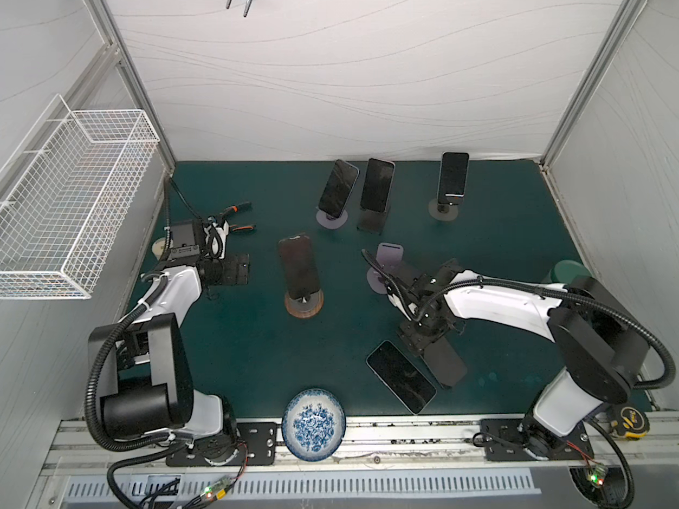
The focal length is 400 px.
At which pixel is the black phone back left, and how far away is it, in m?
(343, 179), 1.013 m
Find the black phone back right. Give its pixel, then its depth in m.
(452, 178), 1.020 m
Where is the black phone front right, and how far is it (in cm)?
(385, 359), 84.9 cm
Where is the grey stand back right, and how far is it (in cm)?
(441, 211), 112.9 cm
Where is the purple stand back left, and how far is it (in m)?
(327, 221), 1.106 m
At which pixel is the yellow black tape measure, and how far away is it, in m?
(632, 423), 0.751 m
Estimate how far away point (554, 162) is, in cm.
126.4
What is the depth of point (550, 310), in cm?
49.4
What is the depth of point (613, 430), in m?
0.761
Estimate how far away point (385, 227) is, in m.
1.101
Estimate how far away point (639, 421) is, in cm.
75.4
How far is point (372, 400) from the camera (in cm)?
80.1
